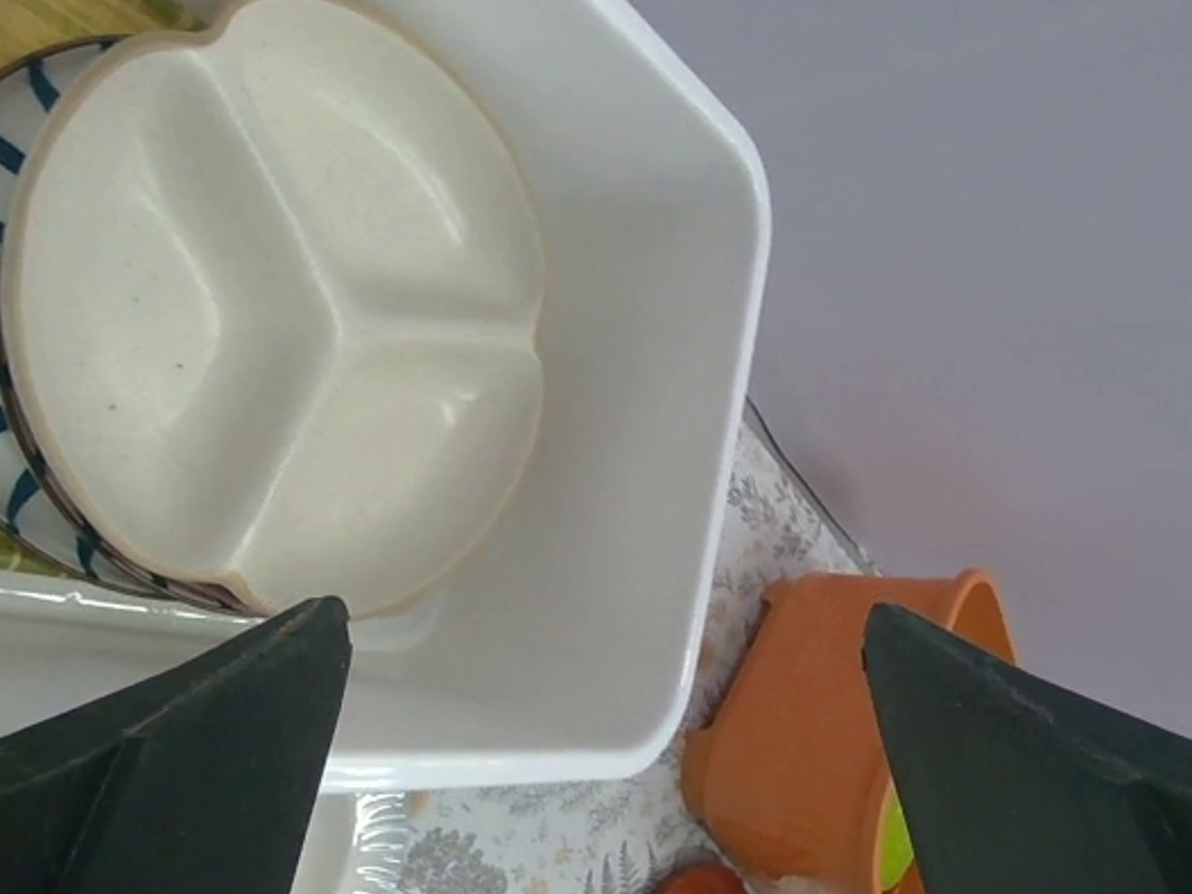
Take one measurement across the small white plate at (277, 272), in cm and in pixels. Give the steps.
Physical span ≈ 19.6 cm
Edges: (0, 295), (539, 306)
Apparent span = √((539 - 0)² + (306 - 295)²) = 539 px
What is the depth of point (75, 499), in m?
0.256
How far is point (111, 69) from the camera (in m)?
0.240
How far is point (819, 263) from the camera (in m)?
0.548
